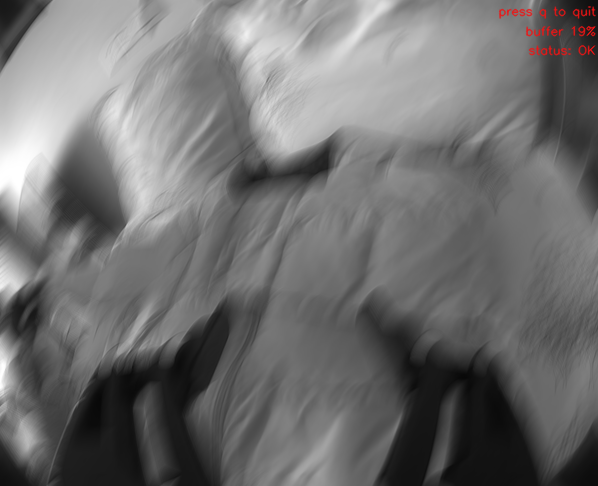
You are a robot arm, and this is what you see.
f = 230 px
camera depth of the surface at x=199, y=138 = 39.2 centimetres.
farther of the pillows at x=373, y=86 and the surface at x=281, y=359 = The pillows at x=373, y=86.
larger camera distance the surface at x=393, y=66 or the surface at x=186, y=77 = The surface at x=186, y=77.
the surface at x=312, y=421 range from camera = 12.7 centimetres.
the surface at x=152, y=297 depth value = 30.5 centimetres.
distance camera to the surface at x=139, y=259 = 37.1 centimetres.
